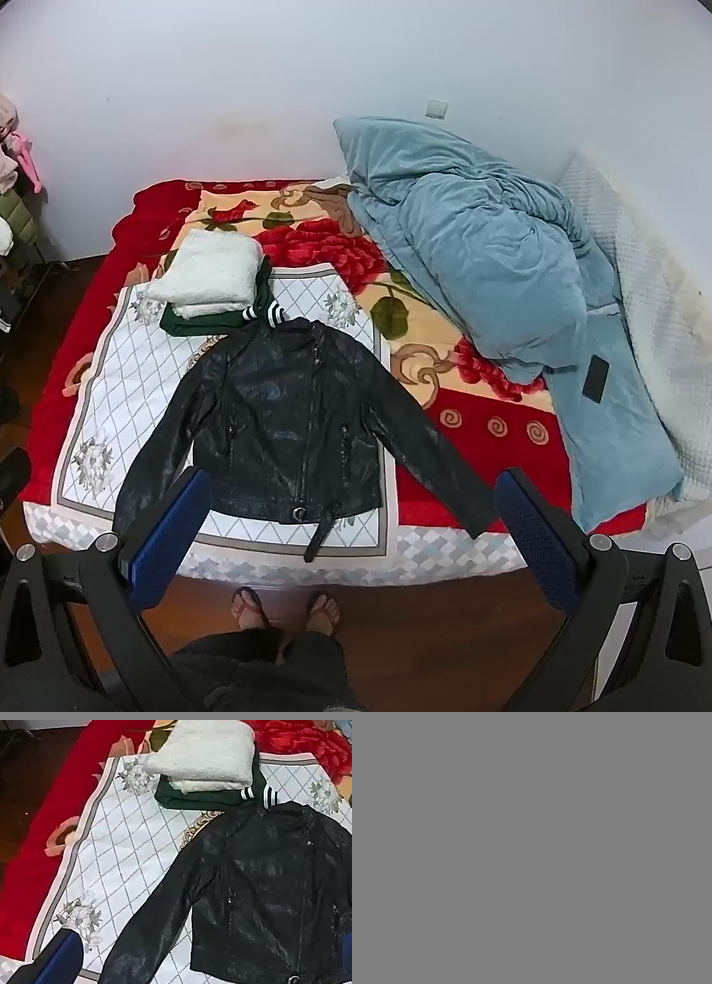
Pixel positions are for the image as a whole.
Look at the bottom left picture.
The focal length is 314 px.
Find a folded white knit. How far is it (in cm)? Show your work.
Pixel: (202, 755)
Opposite edges: (164, 743), (253, 753)
Apparent size = √((253 - 164)² + (753 - 743)²) = 90 px
Physical size ≈ 31.1 cm
Depth = focal length × physical size / apparent size = 314 × 31.1 / 90 = 108.5 cm
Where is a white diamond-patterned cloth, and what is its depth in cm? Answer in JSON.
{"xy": [128, 850], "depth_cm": 102.7}
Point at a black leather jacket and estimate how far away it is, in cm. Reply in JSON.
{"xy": [261, 896], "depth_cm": 89.9}
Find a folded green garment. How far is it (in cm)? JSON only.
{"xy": [195, 797], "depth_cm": 108.2}
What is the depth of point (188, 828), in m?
1.070
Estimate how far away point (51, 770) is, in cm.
202.7
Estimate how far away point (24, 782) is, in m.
1.983
